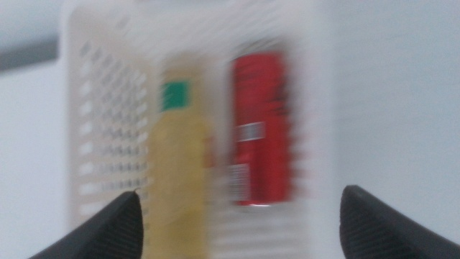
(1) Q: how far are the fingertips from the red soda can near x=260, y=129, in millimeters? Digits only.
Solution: 186
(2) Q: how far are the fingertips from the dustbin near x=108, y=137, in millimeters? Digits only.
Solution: 209
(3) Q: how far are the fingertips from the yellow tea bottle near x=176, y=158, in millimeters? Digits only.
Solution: 203
